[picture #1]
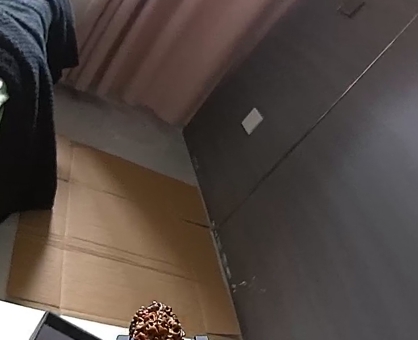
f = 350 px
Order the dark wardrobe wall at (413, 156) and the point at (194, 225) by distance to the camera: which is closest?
dark wardrobe wall at (413, 156)
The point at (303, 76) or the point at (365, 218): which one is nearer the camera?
point at (365, 218)
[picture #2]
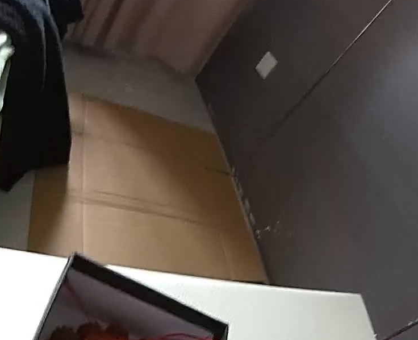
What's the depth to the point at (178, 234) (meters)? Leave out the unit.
0.944
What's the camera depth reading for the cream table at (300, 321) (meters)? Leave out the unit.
0.321
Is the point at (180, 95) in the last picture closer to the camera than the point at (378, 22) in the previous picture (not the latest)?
No.
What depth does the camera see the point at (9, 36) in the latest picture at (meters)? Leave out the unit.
0.420
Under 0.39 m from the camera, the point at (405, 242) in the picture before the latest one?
No.
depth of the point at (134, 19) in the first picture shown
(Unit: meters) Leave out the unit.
1.314
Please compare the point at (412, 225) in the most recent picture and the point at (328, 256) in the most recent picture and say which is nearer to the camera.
point at (412, 225) in the most recent picture
